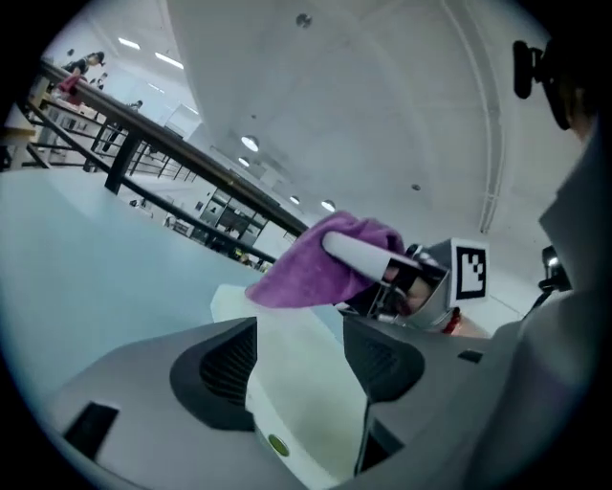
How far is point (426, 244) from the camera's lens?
3.964 meters

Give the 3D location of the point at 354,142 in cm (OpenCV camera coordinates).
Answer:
(107.6, -231.9, 271.7)

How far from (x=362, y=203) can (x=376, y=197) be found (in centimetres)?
67.5

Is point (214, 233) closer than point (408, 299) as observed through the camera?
No

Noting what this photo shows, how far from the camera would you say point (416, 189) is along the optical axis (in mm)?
2716

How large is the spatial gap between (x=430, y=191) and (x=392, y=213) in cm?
153.9

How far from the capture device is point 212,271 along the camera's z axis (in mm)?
366

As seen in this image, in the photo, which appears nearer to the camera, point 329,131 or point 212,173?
point 212,173

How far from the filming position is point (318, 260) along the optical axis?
179mm

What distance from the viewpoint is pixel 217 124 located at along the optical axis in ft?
10.636

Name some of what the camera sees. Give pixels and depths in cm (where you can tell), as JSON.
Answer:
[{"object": "cloth", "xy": [316, 262], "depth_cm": 18.0}, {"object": "board", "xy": [306, 403]}]

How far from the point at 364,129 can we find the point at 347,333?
3.448 meters

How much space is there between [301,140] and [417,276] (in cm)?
444.1

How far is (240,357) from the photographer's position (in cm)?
6.4

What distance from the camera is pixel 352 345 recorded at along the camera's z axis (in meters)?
0.082

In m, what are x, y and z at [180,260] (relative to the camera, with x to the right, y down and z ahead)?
(-0.315, 0.036, 0.294)

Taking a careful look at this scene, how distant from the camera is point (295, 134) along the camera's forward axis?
10.907 feet

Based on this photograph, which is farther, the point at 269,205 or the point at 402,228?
the point at 402,228
